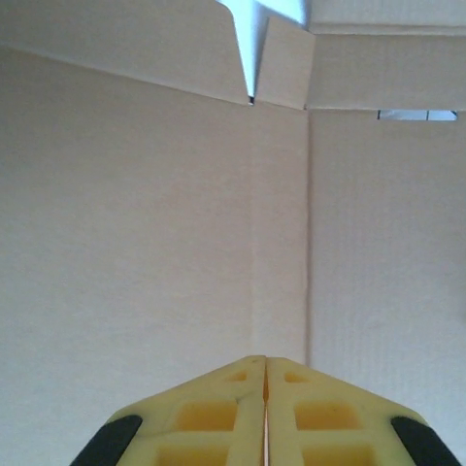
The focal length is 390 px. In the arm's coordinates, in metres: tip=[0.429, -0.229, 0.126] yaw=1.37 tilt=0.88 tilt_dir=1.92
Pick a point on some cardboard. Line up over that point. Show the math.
Cardboard: at (146, 243)
Where the gripper would land: (83, 302)
Offset right in the picture ≈ 0.031 m
Offset up in the picture ≈ 0.026 m
Picture right, in the arm's axes = (cos(yaw), sin(yaw)) = (cos(1.37), sin(1.37)) = (0.199, 0.980)
Picture up, in the arm's axes = (-sin(yaw), cos(yaw)) = (-0.980, 0.199)
Move = offset right × picture right + offset up × picture up = 0.031 × (0.199, 0.980) + 0.026 × (-0.980, 0.199) = (-0.019, 0.036) m
Goal = tip + move = (0.429, -0.229) + (-0.019, 0.036) = (0.410, -0.193) m
Distance to move = √((-0.019)² + 0.036²) = 0.041 m
Lined up to begin with (within 0.02 m)? 0.041 ≥ 0.02, so no
